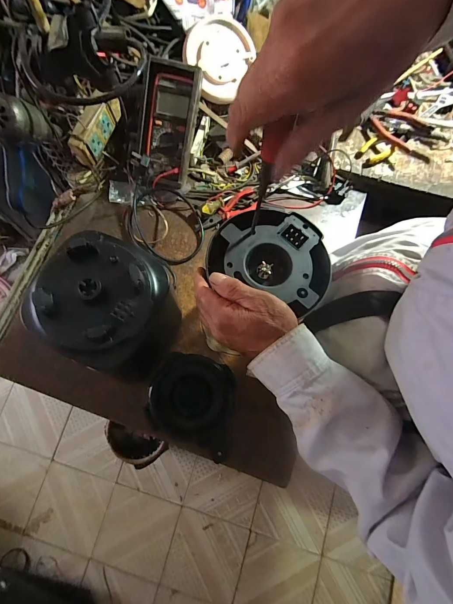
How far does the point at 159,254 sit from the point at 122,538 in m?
1.064

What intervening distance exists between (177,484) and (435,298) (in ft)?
3.877

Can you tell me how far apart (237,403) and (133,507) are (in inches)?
34.53

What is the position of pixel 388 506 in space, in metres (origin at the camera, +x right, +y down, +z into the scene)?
(0.143, 0.183, 0.258)

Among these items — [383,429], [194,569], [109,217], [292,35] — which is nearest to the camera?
[292,35]

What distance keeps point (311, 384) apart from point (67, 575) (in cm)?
124.8

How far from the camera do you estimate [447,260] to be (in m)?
0.242

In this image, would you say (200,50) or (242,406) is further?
(200,50)

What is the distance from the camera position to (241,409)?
1.744 feet

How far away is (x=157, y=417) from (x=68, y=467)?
0.928 m

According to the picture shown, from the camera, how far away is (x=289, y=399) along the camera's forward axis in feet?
0.996

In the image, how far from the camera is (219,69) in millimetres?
637

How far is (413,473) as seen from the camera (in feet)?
0.888

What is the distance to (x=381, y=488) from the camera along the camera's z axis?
0.262m

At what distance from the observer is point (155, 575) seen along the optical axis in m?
0.951

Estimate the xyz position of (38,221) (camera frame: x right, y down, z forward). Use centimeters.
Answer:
(-59.2, -24.7, 88.1)

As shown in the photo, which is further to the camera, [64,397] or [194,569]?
[194,569]

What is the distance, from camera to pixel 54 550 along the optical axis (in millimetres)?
927

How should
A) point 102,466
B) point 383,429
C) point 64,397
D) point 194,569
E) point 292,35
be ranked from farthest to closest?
point 102,466 → point 194,569 → point 64,397 → point 383,429 → point 292,35

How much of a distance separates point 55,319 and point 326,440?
34.8 centimetres

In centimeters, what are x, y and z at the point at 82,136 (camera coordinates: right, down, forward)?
(-25.4, -28.5, 51.1)

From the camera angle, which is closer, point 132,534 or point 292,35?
point 292,35

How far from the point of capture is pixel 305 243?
373 millimetres
